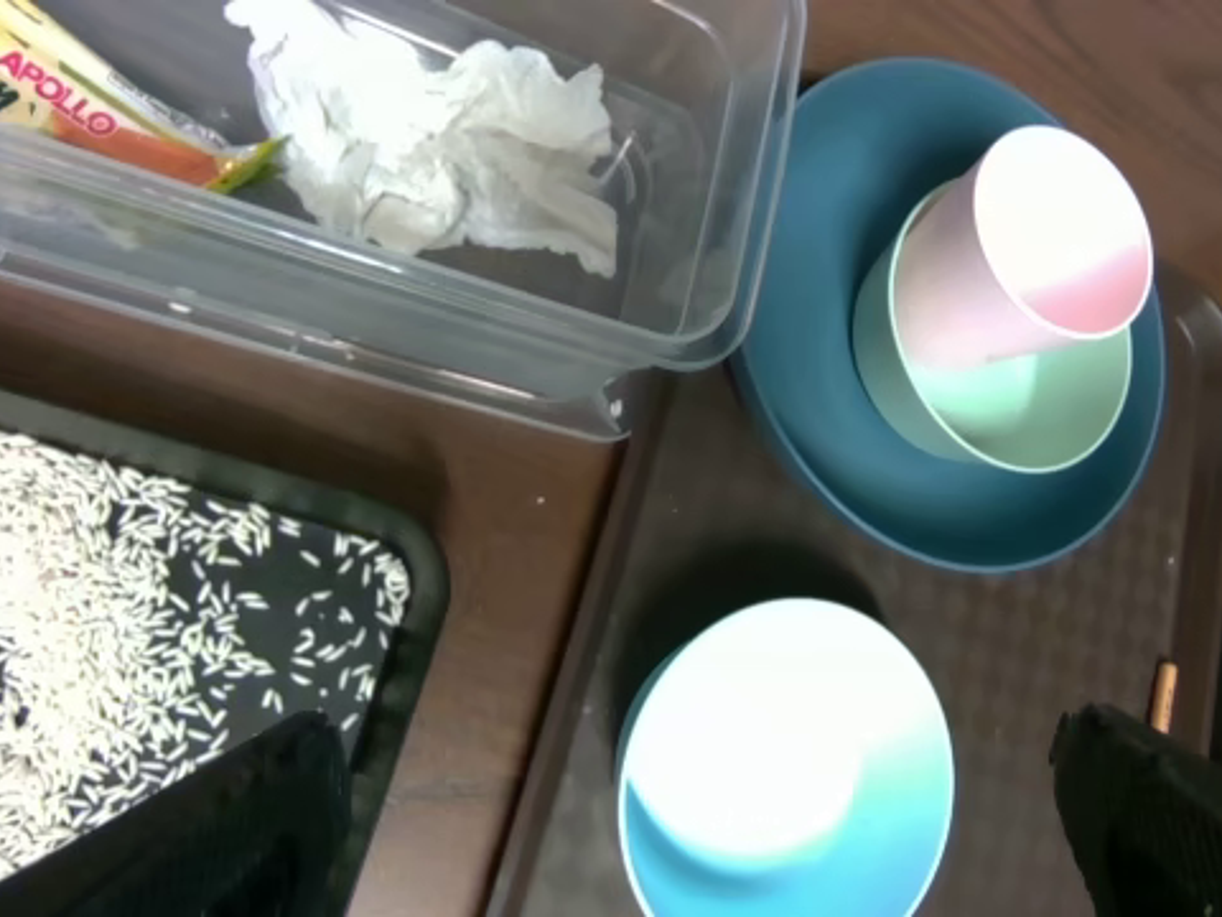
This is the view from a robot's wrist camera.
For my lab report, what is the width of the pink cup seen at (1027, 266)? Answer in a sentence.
The pink cup seen at (1027, 266) has a width of 3.6 in.

